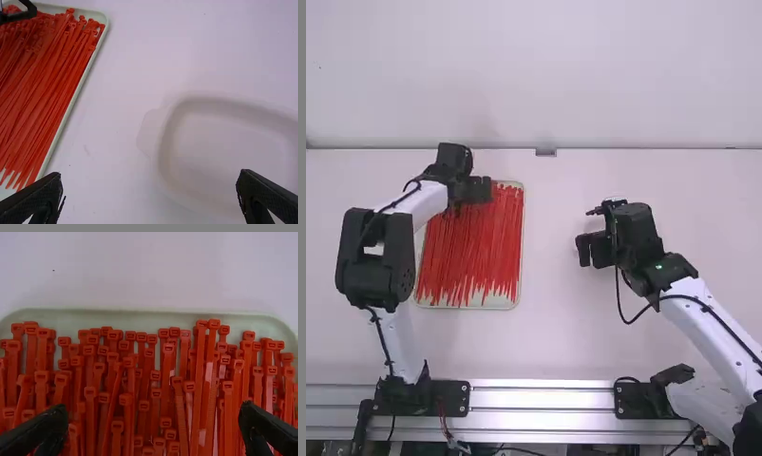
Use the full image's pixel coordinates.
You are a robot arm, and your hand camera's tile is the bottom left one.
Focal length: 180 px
### What's the spatial distance between the surface at <114, 356> and the pale green tray located at <139, 315>? Measure in cm.
4.3

### Determine whether the pale green tray located at <139, 315> is positioned at a distance of less than 30 centimeters from the camera.
Yep

### More than 20 centimeters between the camera and the surface at <138, 341>?
Nope

### Please tell me the depth of the surface at <159, 349> as seen from the camera. Measure in cm.
16.0

### how far away is the surface at <138, 341> from the surface at <235, 435>
Measure in cm.
11.2

### Quick one: the surface at <166, 369> or the surface at <198, 246>, which is farther out from the camera?
surface at <198, 246>

### How far away from the viewer does the surface at <235, 435> sit? Measure in cm.
14.9

